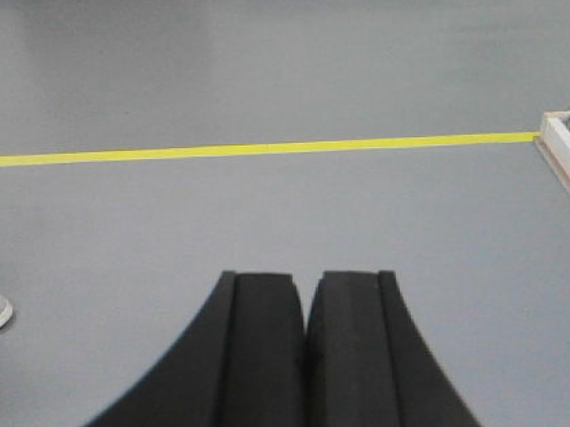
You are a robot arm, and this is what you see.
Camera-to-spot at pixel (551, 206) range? ~1.60 m
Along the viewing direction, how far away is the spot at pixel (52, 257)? ~1.56 m
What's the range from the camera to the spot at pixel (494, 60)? ~2.28 m
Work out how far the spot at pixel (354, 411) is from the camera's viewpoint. ~0.10 m
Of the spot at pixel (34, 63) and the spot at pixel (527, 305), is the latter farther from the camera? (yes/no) no
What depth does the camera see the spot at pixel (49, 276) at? ~1.50 m
